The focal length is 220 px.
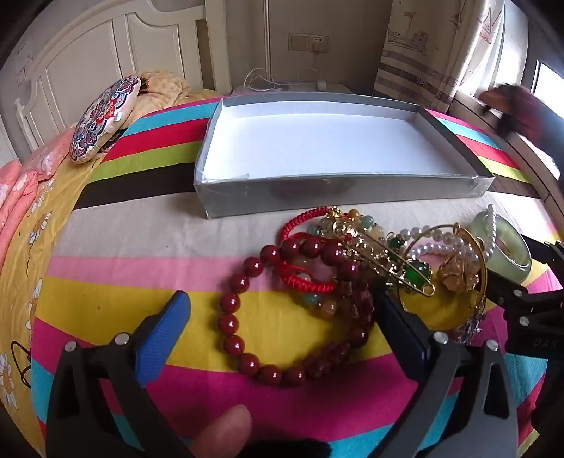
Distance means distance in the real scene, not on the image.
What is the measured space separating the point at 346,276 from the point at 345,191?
0.208ft

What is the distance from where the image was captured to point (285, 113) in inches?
9.71

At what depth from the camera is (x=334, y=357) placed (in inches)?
3.45

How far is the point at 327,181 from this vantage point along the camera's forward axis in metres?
0.135

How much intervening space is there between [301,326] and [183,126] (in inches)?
11.09

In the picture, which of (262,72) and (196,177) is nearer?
(196,177)

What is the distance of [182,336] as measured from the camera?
10.2 centimetres

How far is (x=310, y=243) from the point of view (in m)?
0.118

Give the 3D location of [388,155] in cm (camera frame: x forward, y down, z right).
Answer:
(19.9, -8.0, 11.3)

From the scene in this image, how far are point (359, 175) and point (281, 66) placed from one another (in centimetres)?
93.5

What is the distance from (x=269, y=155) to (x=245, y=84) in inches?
32.06

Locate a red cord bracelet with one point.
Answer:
(307, 284)

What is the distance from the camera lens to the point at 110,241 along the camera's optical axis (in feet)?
0.456

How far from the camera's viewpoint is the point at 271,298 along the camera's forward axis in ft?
0.380

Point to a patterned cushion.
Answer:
[102, 120]

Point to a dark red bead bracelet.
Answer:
(229,324)

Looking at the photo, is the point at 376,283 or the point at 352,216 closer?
the point at 376,283

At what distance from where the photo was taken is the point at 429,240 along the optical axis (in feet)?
0.440

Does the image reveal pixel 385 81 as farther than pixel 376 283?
Yes

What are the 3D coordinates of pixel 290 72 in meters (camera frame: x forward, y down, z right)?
(0.781, -0.718, 0.041)

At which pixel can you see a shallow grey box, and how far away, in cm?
(335, 190), 14.2 cm
